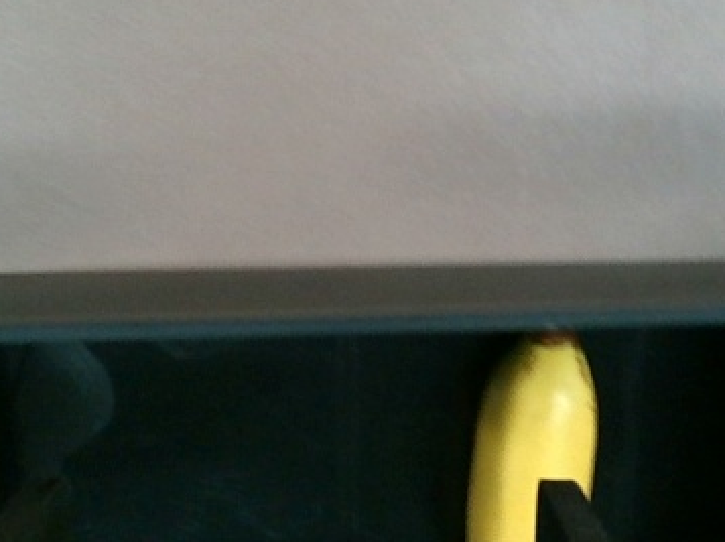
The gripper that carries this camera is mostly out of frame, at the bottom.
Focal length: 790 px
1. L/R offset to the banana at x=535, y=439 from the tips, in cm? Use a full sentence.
The left/right gap between the gripper fingers and the banana at x=535, y=439 measures 6.8 centimetres to the right.
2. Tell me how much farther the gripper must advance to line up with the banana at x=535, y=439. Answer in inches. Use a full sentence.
The forward distance from the fingertips along the gripper's axis to the banana at x=535, y=439 is 3.4 inches.
